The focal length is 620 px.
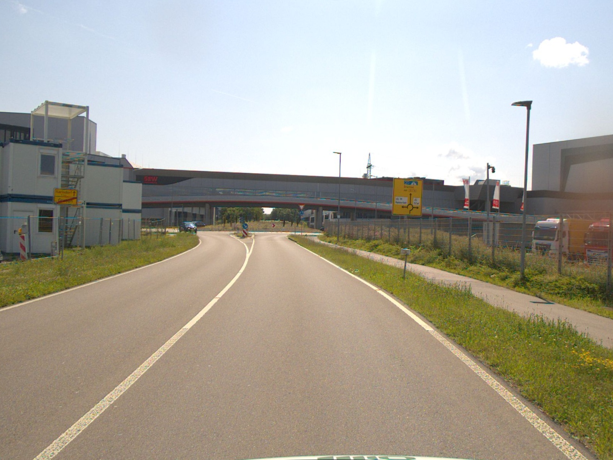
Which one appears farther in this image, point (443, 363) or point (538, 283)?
point (538, 283)

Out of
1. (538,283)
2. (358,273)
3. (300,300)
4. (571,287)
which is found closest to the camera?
(300,300)

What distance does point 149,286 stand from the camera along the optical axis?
51.4 ft

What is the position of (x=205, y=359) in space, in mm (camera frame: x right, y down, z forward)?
(-1161, 1422, 7201)

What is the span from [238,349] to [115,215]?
38.7 metres

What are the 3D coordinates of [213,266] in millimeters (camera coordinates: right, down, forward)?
(-3482, 1309, 23413)

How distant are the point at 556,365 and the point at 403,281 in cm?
949

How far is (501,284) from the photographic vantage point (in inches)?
732

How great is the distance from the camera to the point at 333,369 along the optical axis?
676cm

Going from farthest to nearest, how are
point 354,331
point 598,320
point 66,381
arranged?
point 598,320 > point 354,331 > point 66,381

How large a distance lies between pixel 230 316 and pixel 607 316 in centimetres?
745

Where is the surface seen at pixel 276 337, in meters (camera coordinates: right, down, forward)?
(-0.41, 1.41, 8.54)

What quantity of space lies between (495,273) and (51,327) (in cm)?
1408

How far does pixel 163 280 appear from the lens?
17625 mm

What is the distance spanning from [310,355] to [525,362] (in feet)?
8.05

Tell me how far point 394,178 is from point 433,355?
33166 millimetres

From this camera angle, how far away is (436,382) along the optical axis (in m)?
6.09

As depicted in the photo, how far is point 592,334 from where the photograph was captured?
9.24m

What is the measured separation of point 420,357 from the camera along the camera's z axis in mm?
7196

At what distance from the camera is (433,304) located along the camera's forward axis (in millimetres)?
11705

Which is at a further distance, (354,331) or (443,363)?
(354,331)

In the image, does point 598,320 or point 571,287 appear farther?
point 571,287

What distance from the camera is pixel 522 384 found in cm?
601
